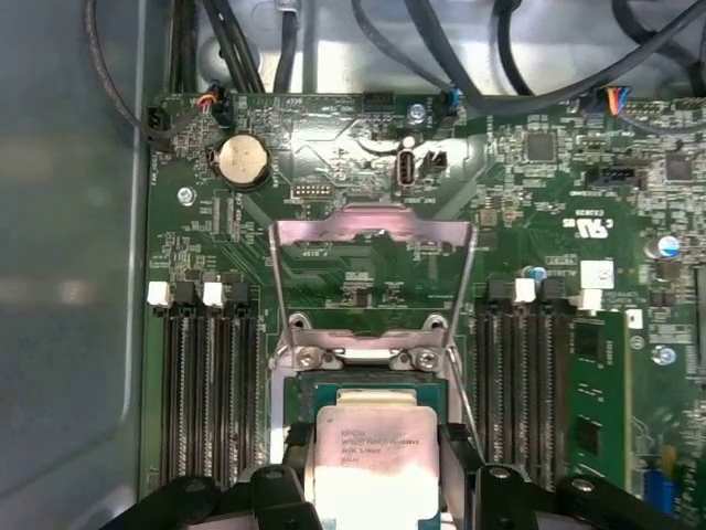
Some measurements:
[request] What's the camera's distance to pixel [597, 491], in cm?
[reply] It's 10.3 centimeters away.
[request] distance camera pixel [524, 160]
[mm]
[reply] Around 181 millimeters.
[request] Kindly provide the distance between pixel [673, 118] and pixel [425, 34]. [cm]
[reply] Approximately 12.2 centimeters.
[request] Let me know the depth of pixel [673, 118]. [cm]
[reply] That's 18.2 centimeters.
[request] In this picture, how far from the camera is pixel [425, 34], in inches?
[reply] Looks like 5.3 inches.
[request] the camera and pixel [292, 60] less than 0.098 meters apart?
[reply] no
